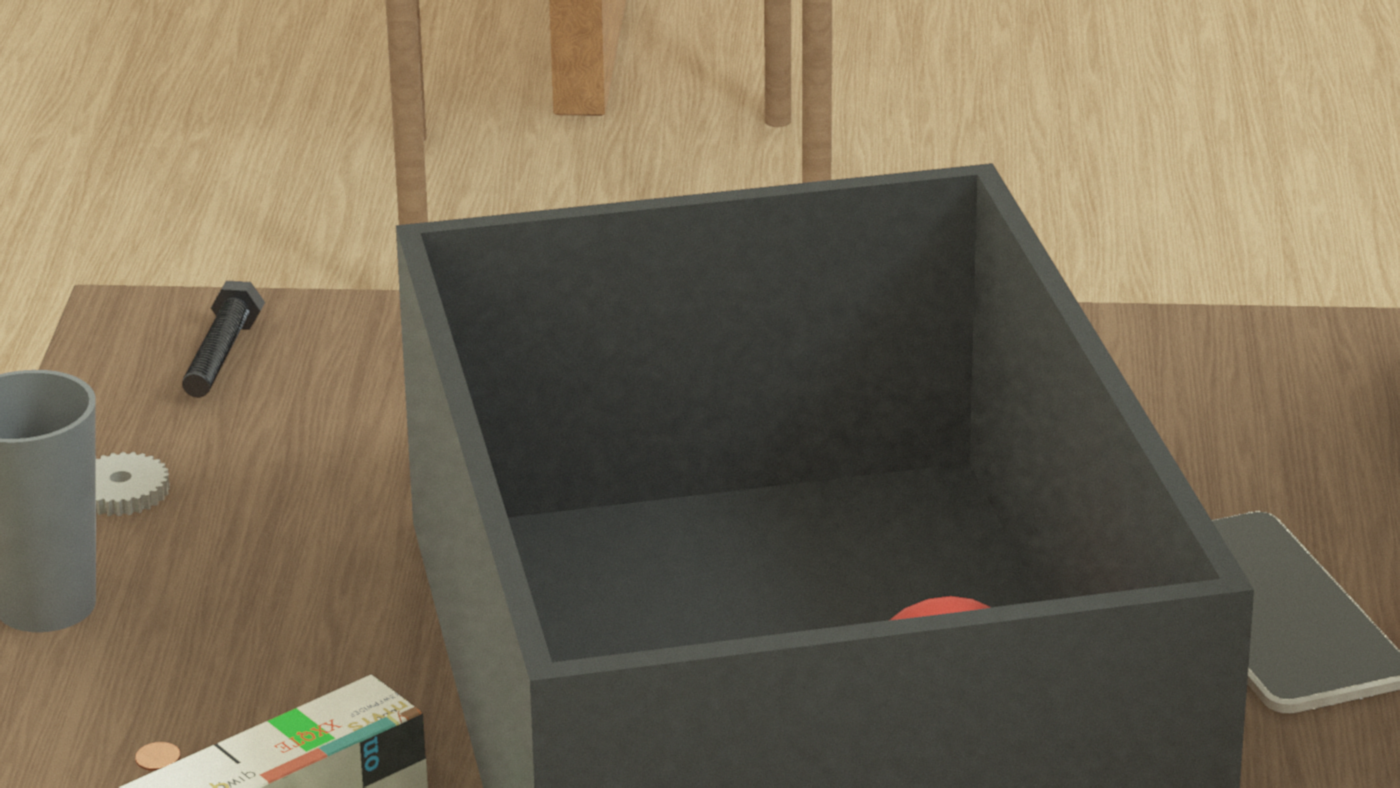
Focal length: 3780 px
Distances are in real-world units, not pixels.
From the point at (x=892, y=168) to the point at (x=941, y=244) it is 6.4 ft.
From the camera's viewpoint, the closer of the bolt located at (x=222, y=334) and the coin located at (x=157, y=756) is the coin.
From the phone located at (x=1304, y=624) to the point at (x=37, y=376) it is 2.0 ft.
Taking depth into account, the coin located at (x=157, y=756) and the bolt located at (x=222, y=334) are 1.2 ft apart.
